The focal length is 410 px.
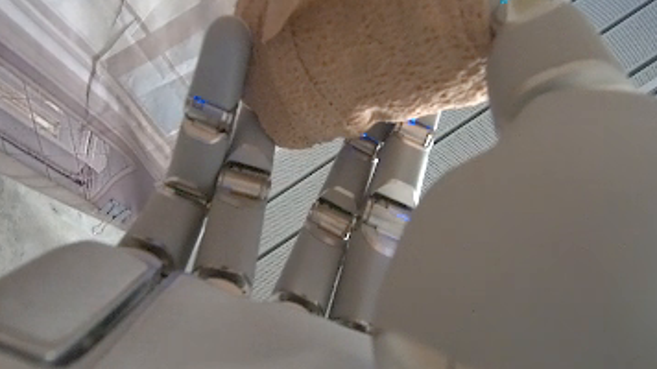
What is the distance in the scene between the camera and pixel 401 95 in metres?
0.11

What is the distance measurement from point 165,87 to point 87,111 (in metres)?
0.13

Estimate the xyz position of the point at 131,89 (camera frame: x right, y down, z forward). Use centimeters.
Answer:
(-30.1, -13.3, 62.4)

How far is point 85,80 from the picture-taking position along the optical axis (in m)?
0.60

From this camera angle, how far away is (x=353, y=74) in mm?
109

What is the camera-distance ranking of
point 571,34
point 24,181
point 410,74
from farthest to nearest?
1. point 24,181
2. point 410,74
3. point 571,34

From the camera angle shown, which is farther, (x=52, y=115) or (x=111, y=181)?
(x=111, y=181)

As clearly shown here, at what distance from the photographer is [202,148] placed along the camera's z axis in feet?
0.38

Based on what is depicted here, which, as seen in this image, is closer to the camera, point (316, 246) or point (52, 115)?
point (316, 246)

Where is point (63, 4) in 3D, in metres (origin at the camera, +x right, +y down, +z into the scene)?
(-0.343, -0.214, 0.530)

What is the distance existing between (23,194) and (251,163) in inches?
33.96

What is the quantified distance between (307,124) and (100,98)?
0.62m

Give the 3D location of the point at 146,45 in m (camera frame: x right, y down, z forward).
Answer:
(-0.260, -0.182, 0.587)

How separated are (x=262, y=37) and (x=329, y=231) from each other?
59mm

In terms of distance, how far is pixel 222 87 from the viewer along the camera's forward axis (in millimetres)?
116

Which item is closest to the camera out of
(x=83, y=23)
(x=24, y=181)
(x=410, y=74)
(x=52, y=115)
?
(x=410, y=74)

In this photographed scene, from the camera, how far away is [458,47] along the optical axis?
9.7 cm

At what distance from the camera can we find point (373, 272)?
126 millimetres

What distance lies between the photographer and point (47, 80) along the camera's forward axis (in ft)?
1.89

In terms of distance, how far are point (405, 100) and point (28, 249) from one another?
0.83 m

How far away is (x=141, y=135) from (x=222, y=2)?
0.834 ft

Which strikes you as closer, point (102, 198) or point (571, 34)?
point (571, 34)

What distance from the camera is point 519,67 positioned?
0.08 meters
